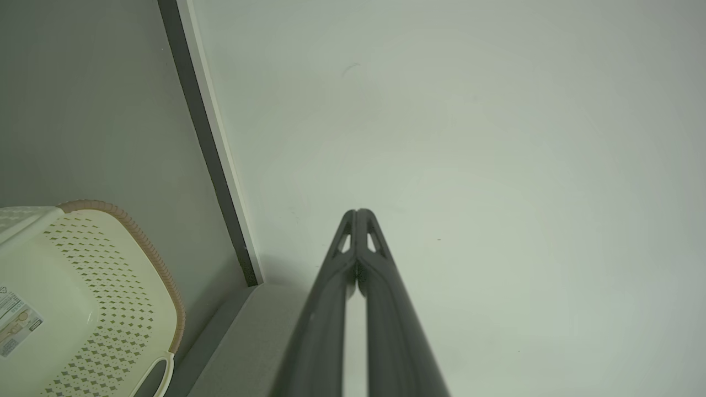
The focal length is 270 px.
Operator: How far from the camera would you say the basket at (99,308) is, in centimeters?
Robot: 41.2 cm
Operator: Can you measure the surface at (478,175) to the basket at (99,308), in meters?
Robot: 0.692 m
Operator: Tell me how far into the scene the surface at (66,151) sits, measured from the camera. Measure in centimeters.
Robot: 36.8 cm
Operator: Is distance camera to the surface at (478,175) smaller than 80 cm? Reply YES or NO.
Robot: YES
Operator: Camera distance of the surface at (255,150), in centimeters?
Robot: 60.0 cm
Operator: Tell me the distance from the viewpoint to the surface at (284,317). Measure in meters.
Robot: 0.626 m
